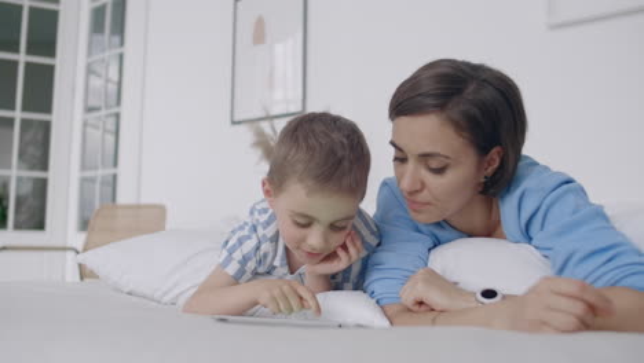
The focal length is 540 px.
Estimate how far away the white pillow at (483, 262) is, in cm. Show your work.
Endpoints: (428, 260), (552, 270)
Physical span ≈ 21.8 cm
Span in pixels = √((552 − 428)² + (270 − 260)²) = 124 px
Distance from the camera = focal length × physical span / span in pixels = 540 × 21.8 / 124 = 94.9 cm
